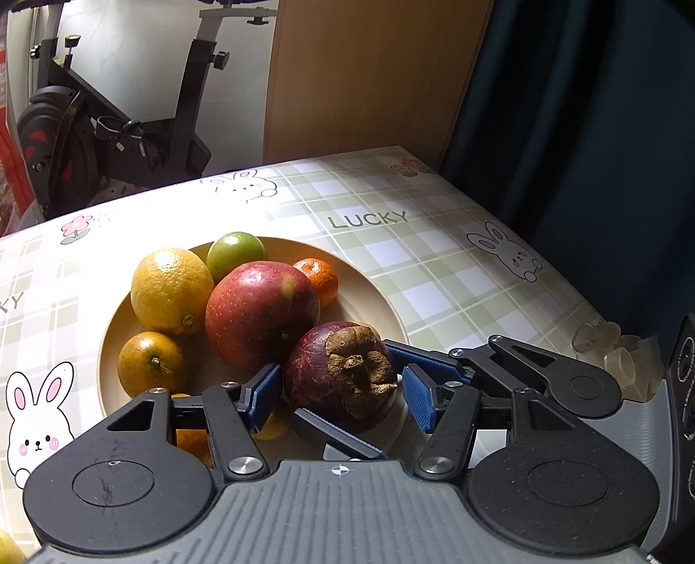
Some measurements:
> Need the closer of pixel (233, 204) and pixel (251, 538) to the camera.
pixel (251, 538)
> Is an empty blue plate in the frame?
no
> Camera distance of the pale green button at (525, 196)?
not in view
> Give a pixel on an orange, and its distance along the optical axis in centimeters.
(150, 362), 14.4 cm
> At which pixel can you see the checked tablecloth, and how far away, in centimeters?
(435, 260), 30.3 cm
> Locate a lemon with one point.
(172, 289)
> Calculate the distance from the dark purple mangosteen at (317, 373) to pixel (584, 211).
approximately 38.2 cm
